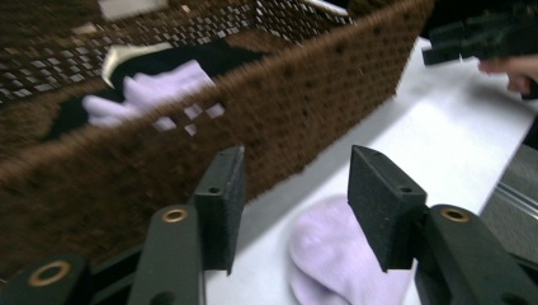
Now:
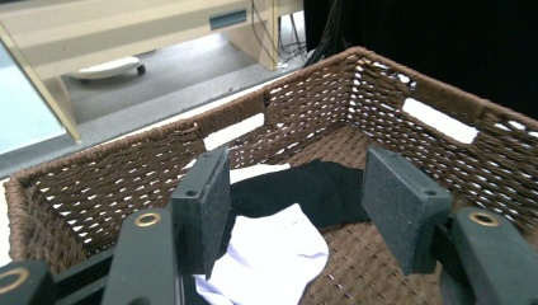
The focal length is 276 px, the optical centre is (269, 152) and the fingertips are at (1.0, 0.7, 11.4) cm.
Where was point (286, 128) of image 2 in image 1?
[190, 12]
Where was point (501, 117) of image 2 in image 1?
out of view
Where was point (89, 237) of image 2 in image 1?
out of view
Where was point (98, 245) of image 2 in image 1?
out of view
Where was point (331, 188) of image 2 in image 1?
[232, 59]
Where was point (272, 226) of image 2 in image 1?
[172, 81]
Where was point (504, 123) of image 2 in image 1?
out of view
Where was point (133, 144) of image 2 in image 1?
out of view
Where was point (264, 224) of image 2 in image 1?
[165, 81]
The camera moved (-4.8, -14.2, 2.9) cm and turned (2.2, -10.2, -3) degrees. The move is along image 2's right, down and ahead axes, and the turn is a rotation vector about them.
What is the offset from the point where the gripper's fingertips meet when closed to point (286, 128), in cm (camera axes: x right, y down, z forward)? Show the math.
In image 1: (190, 12)
Lens distortion: small
Corrected for the turn = (190, 12) rotated by (-2.2, 10.2, 3) degrees = (249, 27)
Disparity in y = 27 - 128 = -101 px
Pixels from centre = 27 - 152 = -125 px
Depth = (focal length · move down - pixels from centre · move ahead) / disparity = (276 · (-14.2) - (-125) · 2.9) / (-101) = (-3919.2 - (-362.5)) / (-101) = -3556.7 / (-101) = 35.2 cm
Right of the camera = (x - centre x) · depth / focal length = (286 - 269) · 35.2 / 276 = 2.2 cm
Down from the camera = (y - centre y) · depth / focal length = (128 - 152) · 35.2 / 276 = -3.1 cm
From the fingertips = (right, down, depth) - fingertips = (2.2, -3.1, 35.2) - (1.0, 0.7, 11.4) = (1.2, -3.8, 23.8) cm
Between the fingers? no
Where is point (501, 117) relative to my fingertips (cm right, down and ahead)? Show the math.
In image 1: out of view, so can't triangulate
Depth ≈ 25.5 cm
Right of the camera ≈ 21.7 cm
Down from the camera ≈ -3.3 cm
From the fingertips = (right, down, depth) - fingertips = (21.7, -3.3, 25.5) - (1.0, 0.7, 11.4) = (20.7, -4.0, 14.1) cm
Between the fingers? no
